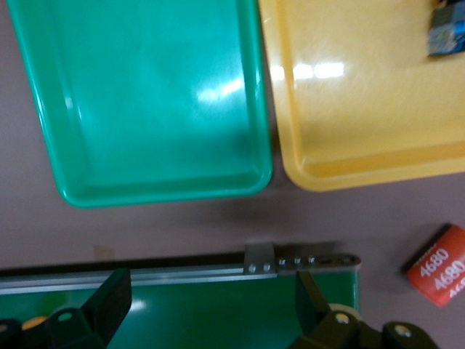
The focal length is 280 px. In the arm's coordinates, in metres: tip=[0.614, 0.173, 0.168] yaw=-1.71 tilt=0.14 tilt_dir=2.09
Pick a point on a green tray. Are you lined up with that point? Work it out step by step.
Green tray: pixel (147, 87)
Where the gripper would land: (240, 196)
Error right in the image ≈ -0.102 m
Error up in the image ≈ 0.125 m
Image right, in the arm's axes = (cos(yaw), sin(yaw)) = (cos(-1.71), sin(-1.71)) = (-0.139, -0.990)
Image up, in the arm's axes = (-sin(yaw), cos(yaw)) = (0.990, -0.139)
Move = error right · image right + error up · image up = -0.102 · (-0.139, -0.990) + 0.125 · (0.990, -0.139) = (0.138, 0.084) m
New position = tip + move = (0.614, 0.173) + (0.138, 0.084) = (0.752, 0.257) m
Length of the move = √(0.138² + 0.084²) = 0.162 m
Lined up (within 0.02 m)? 0.162 ≥ 0.02, so no
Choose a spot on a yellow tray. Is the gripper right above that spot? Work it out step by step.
Yellow tray: pixel (370, 110)
Where the gripper would land: (240, 196)
Error right in the image ≈ 0.139 m
Error up in the image ≈ 0.097 m
Image right, in the arm's axes = (cos(yaw), sin(yaw)) = (cos(-1.71), sin(-1.71)) = (-0.139, -0.990)
Image up, in the arm's axes = (-sin(yaw), cos(yaw)) = (0.990, -0.139)
Move = error right · image right + error up · image up = 0.139 · (-0.139, -0.990) + 0.097 · (0.990, -0.139) = (0.077, -0.151) m
New position = tip + move = (0.614, 0.173) + (0.077, -0.151) = (0.691, 0.022) m
Length of the move = √(0.077² + (-0.151)²) = 0.169 m
Lined up (within 0.02 m)? 0.169 ≥ 0.02, so no
